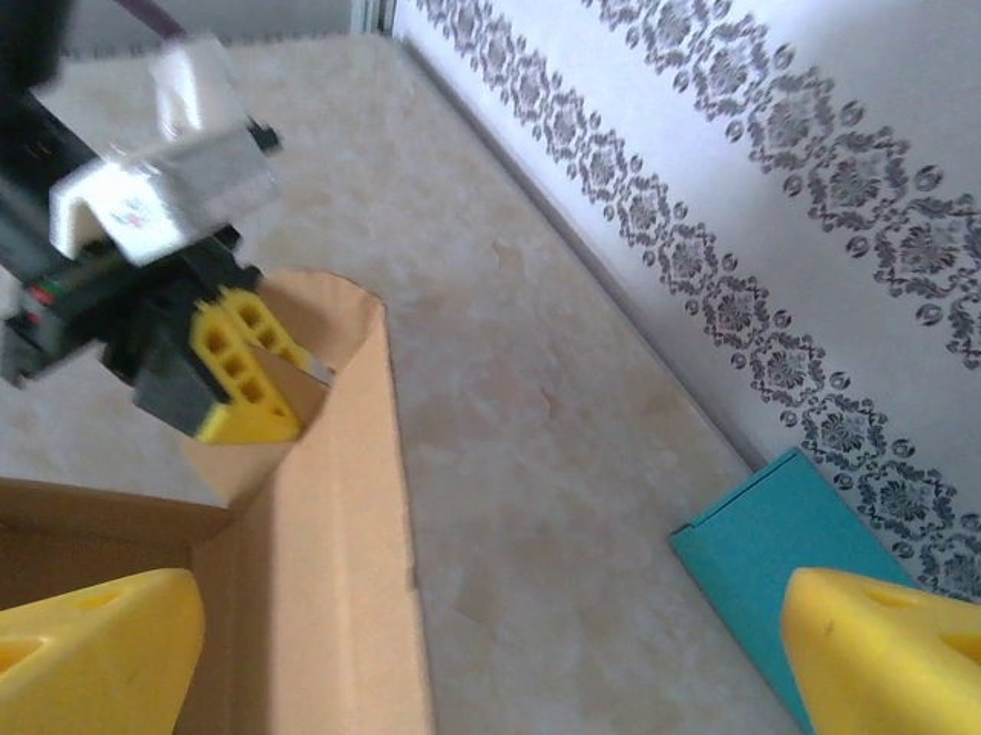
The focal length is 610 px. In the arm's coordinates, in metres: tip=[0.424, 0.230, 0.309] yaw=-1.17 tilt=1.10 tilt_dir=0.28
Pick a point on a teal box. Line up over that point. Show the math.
Teal box: pixel (785, 521)
Where the gripper would land: (425, 679)
Offset right in the picture ≈ 0.284 m
Offset up in the picture ≈ 0.146 m
Picture right, in the arm's axes = (cos(yaw), sin(yaw)) = (cos(-1.17), sin(-1.17)) = (0.390, -0.921)
Picture up, in the arm's axes = (-sin(yaw), cos(yaw)) = (0.921, 0.390)
Move = offset right × picture right + offset up × picture up = 0.284 × (0.390, -0.921) + 0.146 × (0.921, 0.390) = (0.245, -0.205) m
New position = tip + move = (0.424, 0.230) + (0.245, -0.205) = (0.669, 0.025) m
Length of the move = √(0.245² + (-0.205)²) = 0.319 m
Already lined up (within 0.02 m)? 0.319 ≥ 0.02, so no
